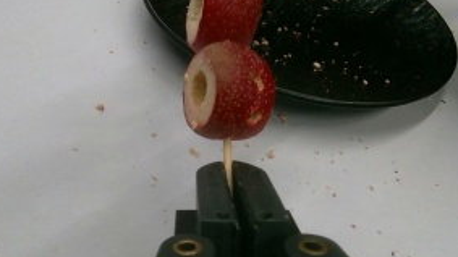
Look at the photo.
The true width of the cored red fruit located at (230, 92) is 1.0 in.
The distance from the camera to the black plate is 9.2 in.
